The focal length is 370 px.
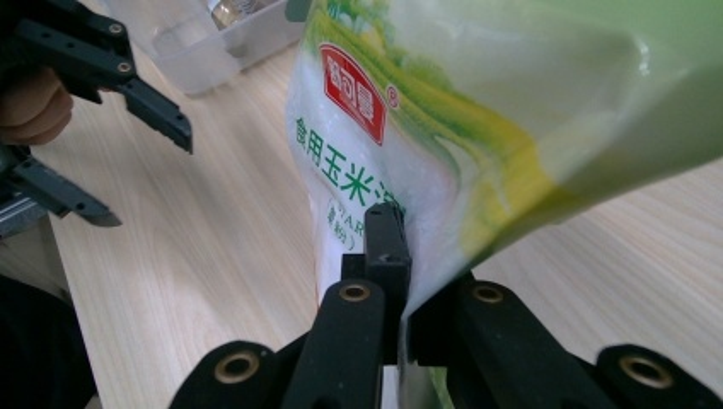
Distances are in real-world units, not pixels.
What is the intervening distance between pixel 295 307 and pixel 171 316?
0.08 meters

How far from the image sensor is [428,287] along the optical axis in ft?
0.25

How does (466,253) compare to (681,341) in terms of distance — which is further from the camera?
(681,341)

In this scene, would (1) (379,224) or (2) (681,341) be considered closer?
(1) (379,224)

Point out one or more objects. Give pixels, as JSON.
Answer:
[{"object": "pouch", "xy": [476, 120]}]

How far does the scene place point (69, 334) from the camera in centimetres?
33.3

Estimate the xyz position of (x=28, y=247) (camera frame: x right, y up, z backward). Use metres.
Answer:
(-0.344, -0.045, -0.380)

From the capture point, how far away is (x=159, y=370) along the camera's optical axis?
8.93 inches

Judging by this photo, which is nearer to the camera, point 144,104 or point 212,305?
point 144,104

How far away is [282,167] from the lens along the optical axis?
11.59 inches

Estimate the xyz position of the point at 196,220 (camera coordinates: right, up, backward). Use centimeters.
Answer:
(-12.4, -1.2, -27.9)

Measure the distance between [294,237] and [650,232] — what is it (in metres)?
0.23

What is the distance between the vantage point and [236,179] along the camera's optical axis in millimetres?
294

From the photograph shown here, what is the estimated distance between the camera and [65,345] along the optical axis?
325mm

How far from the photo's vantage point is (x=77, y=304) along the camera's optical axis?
0.840ft

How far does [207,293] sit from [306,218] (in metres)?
0.08

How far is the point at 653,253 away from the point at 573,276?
5.2cm

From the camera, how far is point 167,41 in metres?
0.39
